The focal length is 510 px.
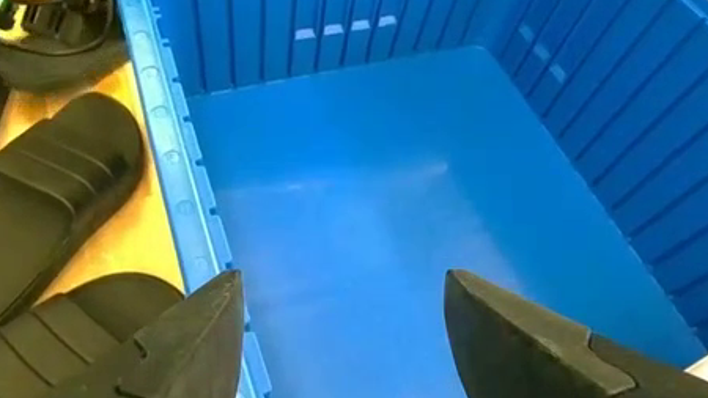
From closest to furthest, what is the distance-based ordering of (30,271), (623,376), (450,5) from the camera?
(623,376), (30,271), (450,5)

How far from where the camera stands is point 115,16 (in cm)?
49.1

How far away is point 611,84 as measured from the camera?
1.674 ft

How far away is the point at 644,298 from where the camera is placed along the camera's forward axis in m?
0.50

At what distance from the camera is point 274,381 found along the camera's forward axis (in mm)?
397

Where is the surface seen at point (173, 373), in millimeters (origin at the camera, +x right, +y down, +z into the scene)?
(-22, 22, 61)

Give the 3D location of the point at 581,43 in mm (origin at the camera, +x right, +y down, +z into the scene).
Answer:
(223, -154, 529)

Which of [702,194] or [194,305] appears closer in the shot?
[194,305]

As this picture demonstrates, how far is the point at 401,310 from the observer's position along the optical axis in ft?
1.47

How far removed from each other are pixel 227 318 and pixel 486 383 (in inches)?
1.81

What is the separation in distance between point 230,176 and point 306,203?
78 millimetres

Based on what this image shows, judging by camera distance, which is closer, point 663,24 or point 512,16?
point 663,24

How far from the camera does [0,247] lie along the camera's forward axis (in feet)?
1.26

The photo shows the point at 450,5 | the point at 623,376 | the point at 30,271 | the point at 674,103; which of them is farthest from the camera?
the point at 450,5

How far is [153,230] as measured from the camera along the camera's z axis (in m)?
0.45

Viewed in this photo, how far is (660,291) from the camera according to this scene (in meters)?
0.51

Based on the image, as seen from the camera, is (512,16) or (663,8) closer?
(663,8)

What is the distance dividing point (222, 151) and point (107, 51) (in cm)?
15.3

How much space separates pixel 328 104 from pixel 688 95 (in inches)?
12.79

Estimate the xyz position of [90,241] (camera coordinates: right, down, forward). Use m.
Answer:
(-0.232, 0.037, 0.430)

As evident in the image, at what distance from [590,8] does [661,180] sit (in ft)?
0.57

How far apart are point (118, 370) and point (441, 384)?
15.50 inches

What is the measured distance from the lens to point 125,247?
0.43 meters
